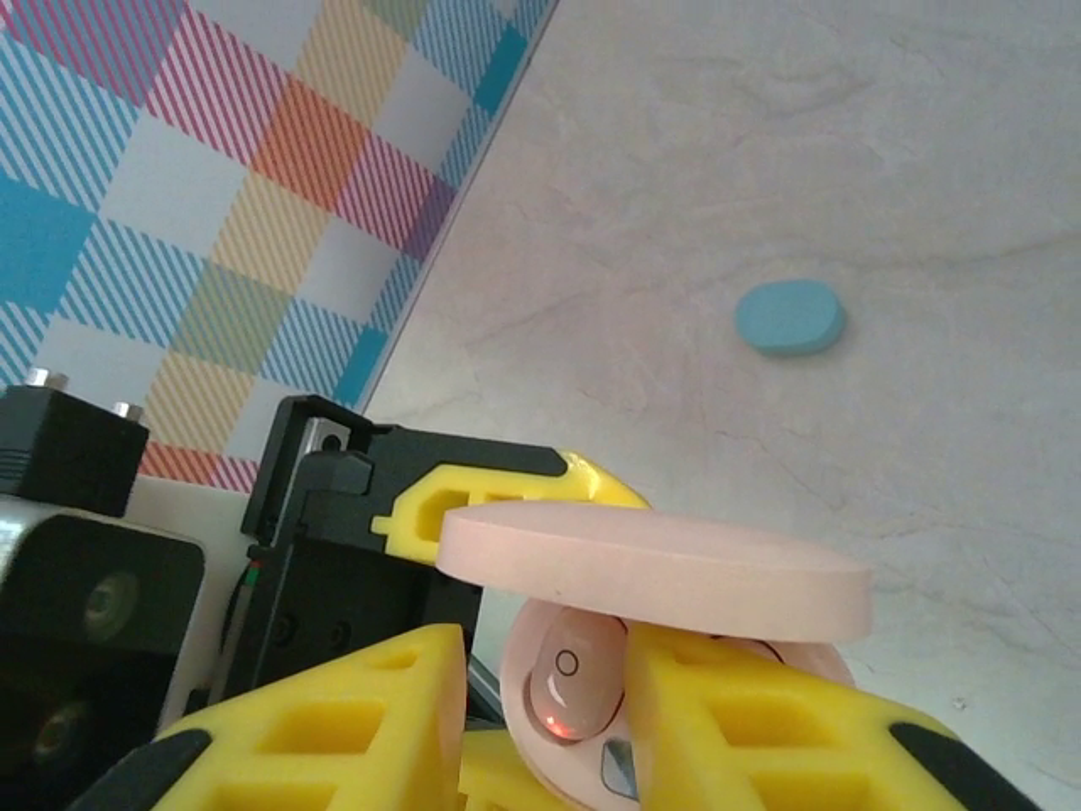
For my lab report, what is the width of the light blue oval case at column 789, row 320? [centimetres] 4.3
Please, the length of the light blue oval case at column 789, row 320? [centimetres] 6.2
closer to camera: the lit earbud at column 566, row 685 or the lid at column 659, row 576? lid
